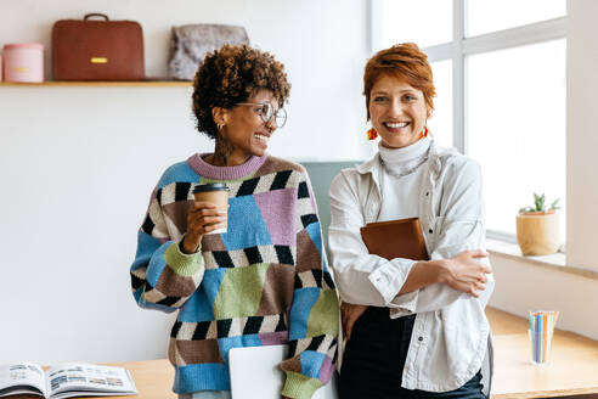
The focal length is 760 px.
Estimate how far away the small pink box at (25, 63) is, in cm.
383.6
